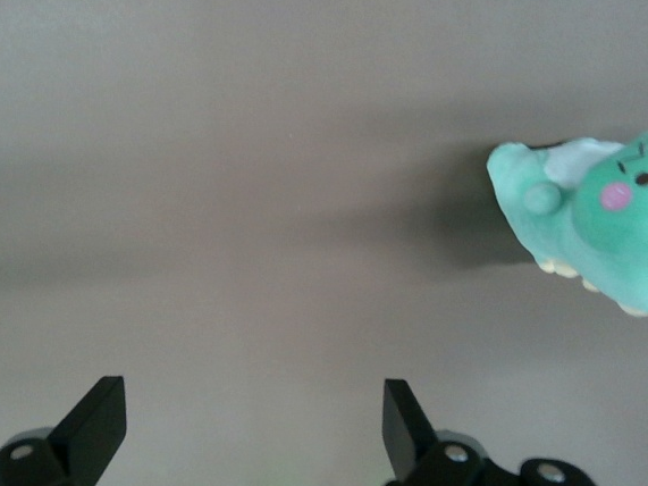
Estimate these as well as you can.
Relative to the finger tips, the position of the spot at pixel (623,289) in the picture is higher.
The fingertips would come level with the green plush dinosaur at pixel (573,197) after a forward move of 153 millimetres.
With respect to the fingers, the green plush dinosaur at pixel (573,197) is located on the right.
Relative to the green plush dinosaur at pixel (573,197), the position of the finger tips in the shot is lower.
